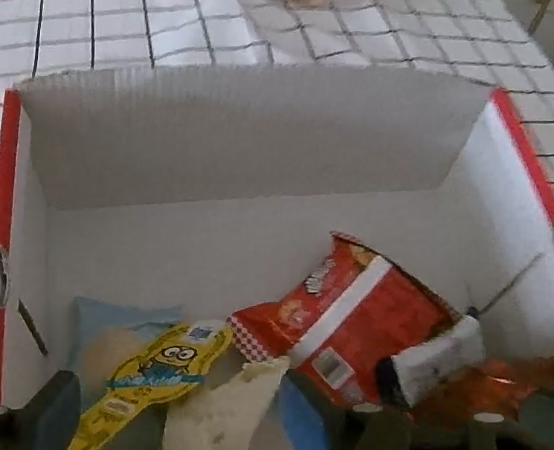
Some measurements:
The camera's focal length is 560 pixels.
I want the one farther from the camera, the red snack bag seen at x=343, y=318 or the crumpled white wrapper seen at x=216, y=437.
the red snack bag
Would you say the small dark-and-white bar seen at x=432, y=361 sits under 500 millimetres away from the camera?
yes
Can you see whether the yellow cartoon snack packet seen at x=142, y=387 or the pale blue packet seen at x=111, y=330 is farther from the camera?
the pale blue packet
